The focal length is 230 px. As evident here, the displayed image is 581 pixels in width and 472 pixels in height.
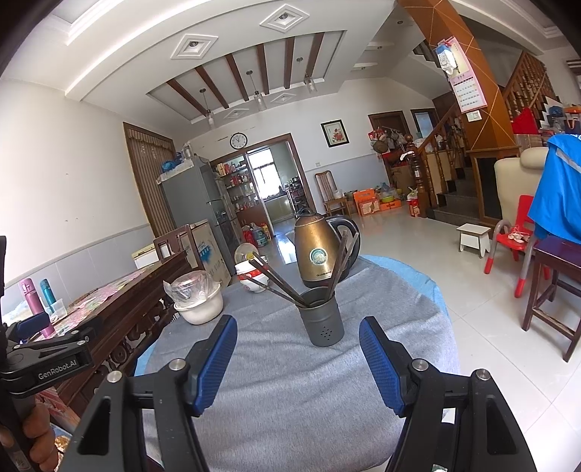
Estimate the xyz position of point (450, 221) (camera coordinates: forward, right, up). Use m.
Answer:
(2.374, 1.963, 0.226)

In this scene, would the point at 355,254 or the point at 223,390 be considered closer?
the point at 223,390

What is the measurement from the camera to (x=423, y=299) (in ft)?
1.411

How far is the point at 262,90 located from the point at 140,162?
7.874ft

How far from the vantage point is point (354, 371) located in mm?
331

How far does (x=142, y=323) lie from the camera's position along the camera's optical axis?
2.164 ft

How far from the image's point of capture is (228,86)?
3031 millimetres

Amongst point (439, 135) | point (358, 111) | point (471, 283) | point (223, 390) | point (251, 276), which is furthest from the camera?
point (358, 111)

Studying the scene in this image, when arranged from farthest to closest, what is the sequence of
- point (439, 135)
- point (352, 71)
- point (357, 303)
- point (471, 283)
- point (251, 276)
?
point (352, 71), point (439, 135), point (471, 283), point (251, 276), point (357, 303)

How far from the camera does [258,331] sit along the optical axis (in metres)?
0.556

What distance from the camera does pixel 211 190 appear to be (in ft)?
10.512

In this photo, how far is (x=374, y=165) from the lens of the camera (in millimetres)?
4762

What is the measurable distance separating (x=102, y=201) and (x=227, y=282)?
71.07 inches

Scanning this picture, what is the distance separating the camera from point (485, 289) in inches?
42.73

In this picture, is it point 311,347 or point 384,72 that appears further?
point 384,72

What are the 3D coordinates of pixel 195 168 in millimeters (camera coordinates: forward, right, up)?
(2908, -1300, 945)

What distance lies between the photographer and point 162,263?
0.938 meters

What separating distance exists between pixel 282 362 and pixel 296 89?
4.565 meters

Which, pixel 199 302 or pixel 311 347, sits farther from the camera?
pixel 199 302

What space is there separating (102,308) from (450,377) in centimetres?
79.7

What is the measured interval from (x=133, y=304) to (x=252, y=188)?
4419 mm

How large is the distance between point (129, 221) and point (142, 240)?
10.56 inches

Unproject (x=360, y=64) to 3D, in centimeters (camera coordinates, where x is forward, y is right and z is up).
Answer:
(347.9, 131.4, 340.4)
